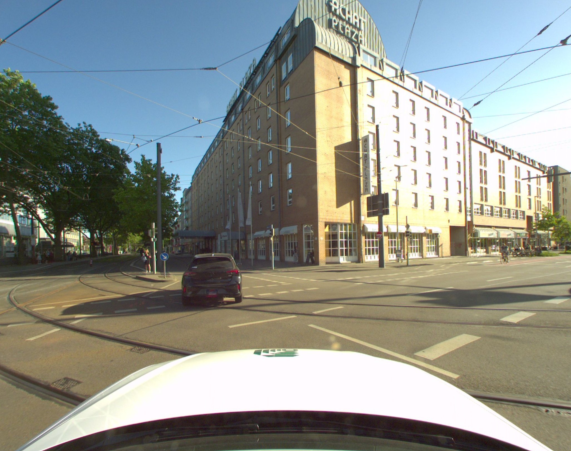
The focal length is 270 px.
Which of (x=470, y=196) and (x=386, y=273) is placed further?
(x=470, y=196)

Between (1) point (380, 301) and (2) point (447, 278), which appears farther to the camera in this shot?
(2) point (447, 278)

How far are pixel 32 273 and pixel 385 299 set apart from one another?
28366mm

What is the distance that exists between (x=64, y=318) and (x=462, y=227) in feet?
154

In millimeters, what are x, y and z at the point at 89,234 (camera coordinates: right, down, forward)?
(-44182, 2099, 58578)

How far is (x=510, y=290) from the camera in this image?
359 inches

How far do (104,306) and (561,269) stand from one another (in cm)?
2315

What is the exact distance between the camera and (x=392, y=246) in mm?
30204

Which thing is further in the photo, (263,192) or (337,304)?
(263,192)

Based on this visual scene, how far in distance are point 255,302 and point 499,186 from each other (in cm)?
5544

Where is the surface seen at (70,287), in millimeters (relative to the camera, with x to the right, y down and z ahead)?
(-10682, 3023, 12712)

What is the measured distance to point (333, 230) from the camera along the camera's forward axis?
25.9m

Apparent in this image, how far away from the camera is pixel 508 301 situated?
290 inches

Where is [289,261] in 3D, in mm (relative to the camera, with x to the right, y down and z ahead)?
(412, 3818, 28725)

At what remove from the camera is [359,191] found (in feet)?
89.8

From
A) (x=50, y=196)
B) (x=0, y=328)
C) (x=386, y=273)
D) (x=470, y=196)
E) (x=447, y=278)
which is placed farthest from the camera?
(x=470, y=196)

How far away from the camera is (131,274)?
18.4 metres

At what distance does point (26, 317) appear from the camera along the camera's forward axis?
6.56m

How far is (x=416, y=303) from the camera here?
7243mm

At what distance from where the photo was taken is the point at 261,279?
14.4 meters

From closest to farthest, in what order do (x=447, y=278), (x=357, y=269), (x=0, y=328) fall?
1. (x=0, y=328)
2. (x=447, y=278)
3. (x=357, y=269)

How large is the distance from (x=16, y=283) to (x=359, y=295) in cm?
1977

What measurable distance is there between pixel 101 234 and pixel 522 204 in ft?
312
